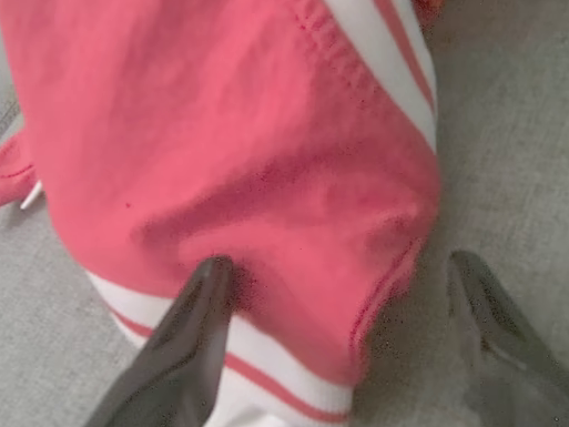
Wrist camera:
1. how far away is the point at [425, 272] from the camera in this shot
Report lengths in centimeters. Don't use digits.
Twelve centimetres
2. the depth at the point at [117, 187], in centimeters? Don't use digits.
Twelve centimetres
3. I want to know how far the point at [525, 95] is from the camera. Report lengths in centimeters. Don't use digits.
Thirteen centimetres
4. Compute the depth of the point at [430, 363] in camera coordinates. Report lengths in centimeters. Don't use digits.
Eleven centimetres
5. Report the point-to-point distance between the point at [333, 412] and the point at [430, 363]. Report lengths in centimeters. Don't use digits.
Two centimetres
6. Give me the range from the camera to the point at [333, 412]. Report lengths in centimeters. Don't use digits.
Ten centimetres
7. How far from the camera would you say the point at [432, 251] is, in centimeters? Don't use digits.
Twelve centimetres
